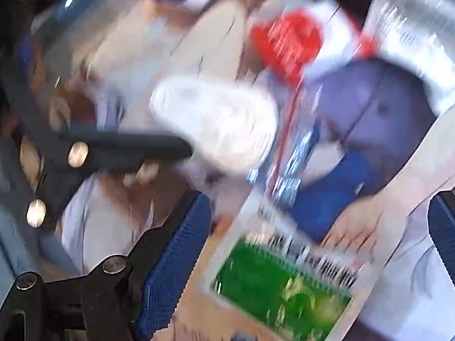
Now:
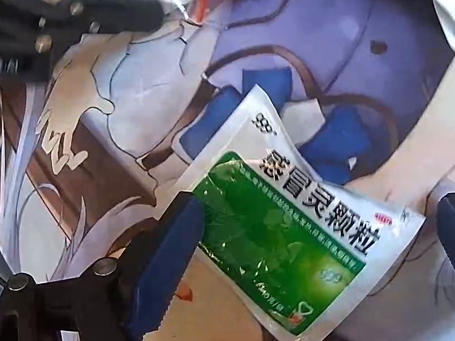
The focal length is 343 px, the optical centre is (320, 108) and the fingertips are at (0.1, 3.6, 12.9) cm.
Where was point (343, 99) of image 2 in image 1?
[355, 143]
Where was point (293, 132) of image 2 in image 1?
[319, 165]
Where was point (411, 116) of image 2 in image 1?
[402, 158]
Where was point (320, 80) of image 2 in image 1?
[339, 129]
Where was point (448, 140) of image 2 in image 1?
[427, 176]
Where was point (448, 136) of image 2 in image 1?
[428, 174]
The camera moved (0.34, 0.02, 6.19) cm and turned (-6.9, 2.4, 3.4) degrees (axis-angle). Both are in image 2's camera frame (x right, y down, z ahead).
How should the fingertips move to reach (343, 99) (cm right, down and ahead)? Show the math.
Same point in image 1: (355, 143)
Lens distortion: small
Without the rotation = (355, 143) rotated by (6.9, -2.4, -3.4) degrees = (341, 100)
Shift in x = 341 - 343 = -2 px, too small to triangulate
Estimated depth ≈ 14.2 cm
Right of the camera = (x - centre x) × depth / focal length = (343 - 320) × 14.2 / 343 = 1.0 cm
Down from the camera = (y - centre y) × depth / focal length = (99 - 108) × 14.2 / 343 = -0.4 cm
From the fingertips = (right, down, depth) - fingertips = (1.0, -0.4, 14.2) - (0.1, 3.6, 12.9) = (0.9, -4.0, 1.3) cm
Between the fingers? no
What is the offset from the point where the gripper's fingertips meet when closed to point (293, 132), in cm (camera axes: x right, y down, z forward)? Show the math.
Same point in image 1: (319, 165)
Lens distortion: small
Without the rotation = (319, 165) rotated by (6.9, -2.4, -3.4) degrees = (307, 124)
Shift in x = 307 - 293 = 14 px
Pixels from centre = 307 - 320 = -13 px
Depth = (focal length × move right - pixels from centre × move ahead) / shift = (343 × 0.34 - (-13) × 6.19) / 14 = (116.62 - (-80.47)) / 14 = 197.09 / 14 = 14.1 cm
Right of the camera = (x - centre x) × depth / focal length = (293 - 320) × 14.1 / 343 = -1.1 cm
Down from the camera = (y - centre y) × depth / focal length = (132 - 108) × 14.1 / 343 = 1.0 cm
From the fingertips = (right, down, depth) - fingertips = (-1.1, 1.0, 14.1) - (0.1, 3.6, 12.9) = (-1.2, -2.6, 1.2) cm
Between the fingers? no
